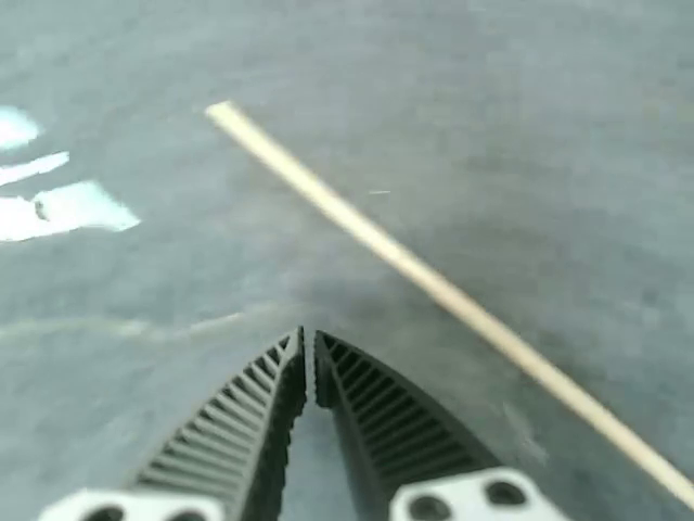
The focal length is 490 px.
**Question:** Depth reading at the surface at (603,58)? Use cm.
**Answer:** 16.8 cm

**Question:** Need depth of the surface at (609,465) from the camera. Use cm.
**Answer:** 13.9 cm

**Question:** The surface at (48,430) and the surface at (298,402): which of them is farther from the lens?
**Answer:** The surface at (48,430)

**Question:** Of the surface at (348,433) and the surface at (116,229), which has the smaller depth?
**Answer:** The surface at (348,433)

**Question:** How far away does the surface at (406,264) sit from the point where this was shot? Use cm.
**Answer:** 15.6 cm

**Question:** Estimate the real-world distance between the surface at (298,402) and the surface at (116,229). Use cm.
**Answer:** 9.1 cm

